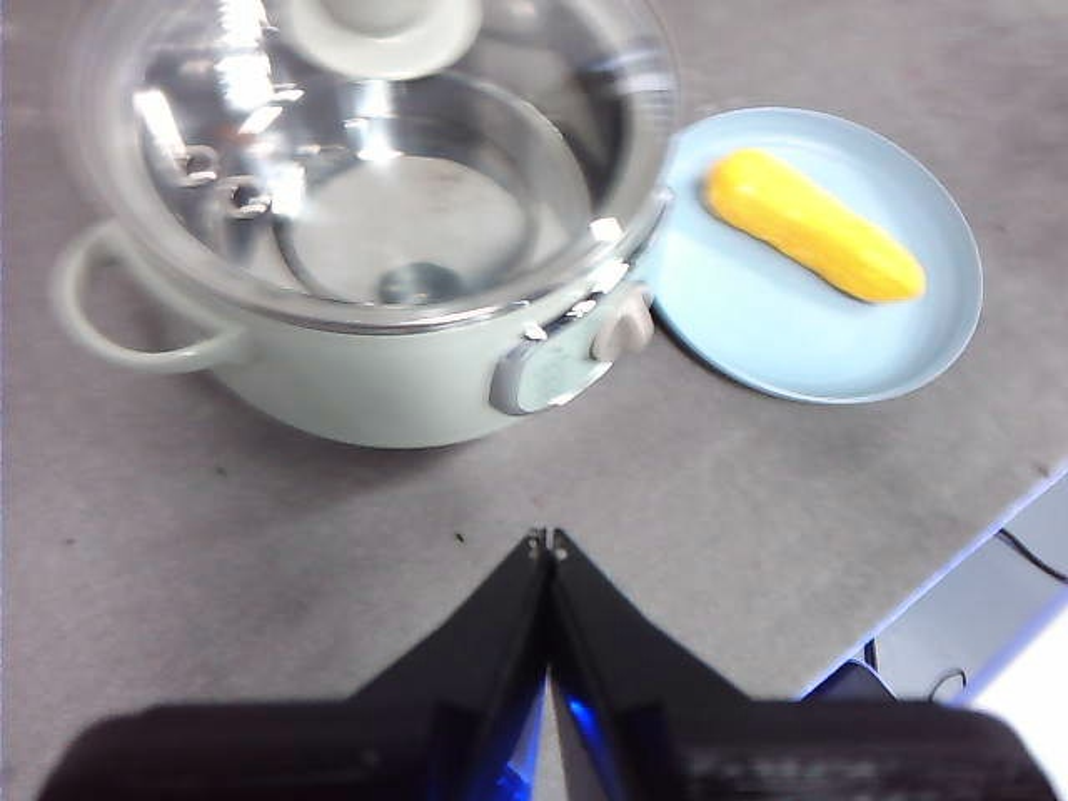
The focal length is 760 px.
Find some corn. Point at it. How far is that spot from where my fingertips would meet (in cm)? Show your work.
Where the fingertips would meet: at (545, 554), depth: about 13.3 cm
Corn: at (813, 226), depth: about 42.4 cm
Forward = object depth - fingertip depth = 42.4 - 13.3 = 29.1 cm
Right of the fingertips: about 14.9 cm
Down from the fingertips: about -12.5 cm
Distance = sqrt(forward^2 + right^2 + down^2) = sqrt(29.1^2 + 14.9^2 + (-12.5)^2) = 35.0 cm
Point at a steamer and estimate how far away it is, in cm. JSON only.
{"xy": [403, 376], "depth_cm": 29.3}
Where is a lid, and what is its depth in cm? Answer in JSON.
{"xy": [376, 159], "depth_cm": 41.2}
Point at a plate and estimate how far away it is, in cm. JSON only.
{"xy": [785, 334], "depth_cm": 42.9}
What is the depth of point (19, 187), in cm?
44.2
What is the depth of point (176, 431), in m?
0.388
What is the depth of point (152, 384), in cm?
39.7
